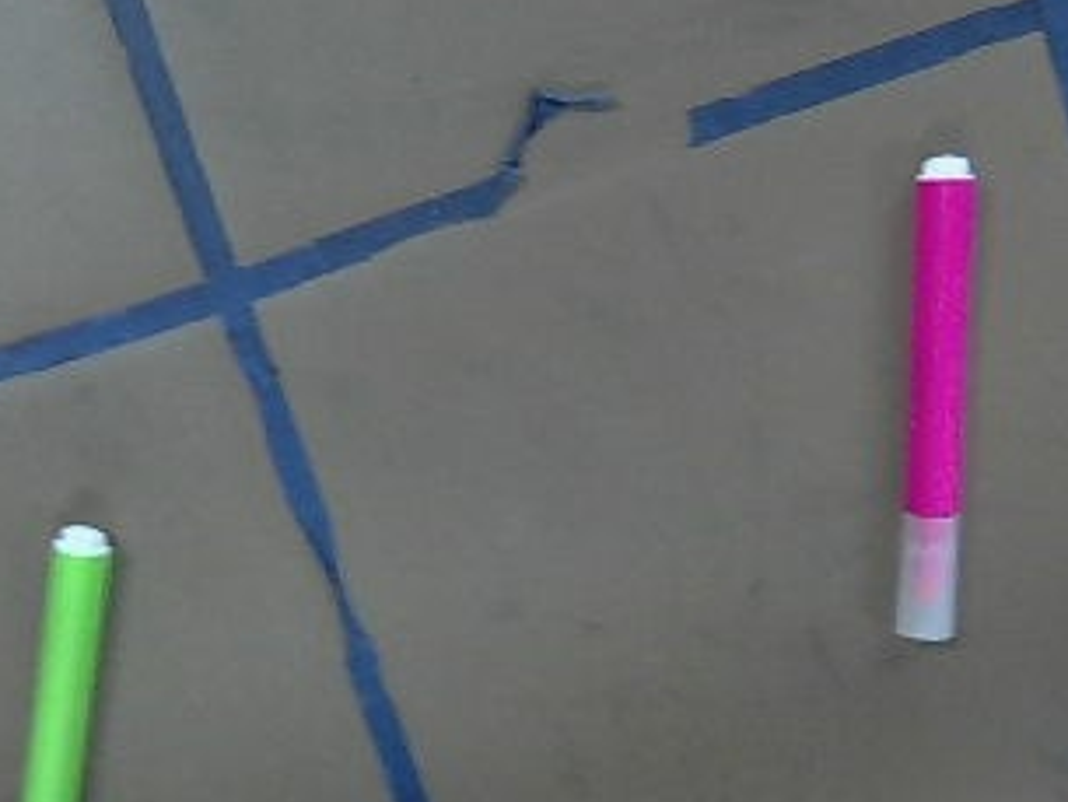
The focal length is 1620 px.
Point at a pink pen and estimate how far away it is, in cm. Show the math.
Location: (943, 187)
Endpoints: (924, 639), (948, 156)
Size in pixels = √((948 − 924)² + (639 − 156)²) = 484 px
Physical size ≈ 13.4 cm
Distance = focal length × physical size / size in pixels = 1620 × 13.4 / 484 = 44.9 cm
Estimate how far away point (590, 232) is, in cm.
44.9
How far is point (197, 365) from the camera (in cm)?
45.4
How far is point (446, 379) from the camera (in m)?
0.456
